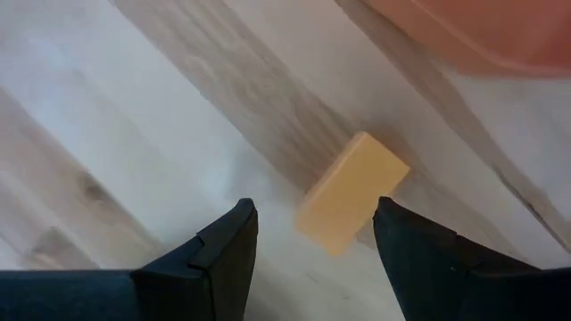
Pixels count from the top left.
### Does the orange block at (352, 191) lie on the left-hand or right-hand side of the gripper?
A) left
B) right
B) right

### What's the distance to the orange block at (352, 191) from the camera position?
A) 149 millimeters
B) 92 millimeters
A) 149 millimeters

